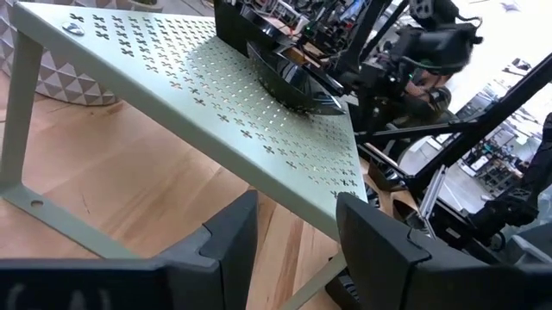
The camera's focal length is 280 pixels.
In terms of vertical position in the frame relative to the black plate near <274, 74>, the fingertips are further down.
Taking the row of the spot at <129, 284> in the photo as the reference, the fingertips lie above it.
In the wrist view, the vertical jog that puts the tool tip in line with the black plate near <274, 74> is 0.04 m up.
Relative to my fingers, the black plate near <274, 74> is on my left.
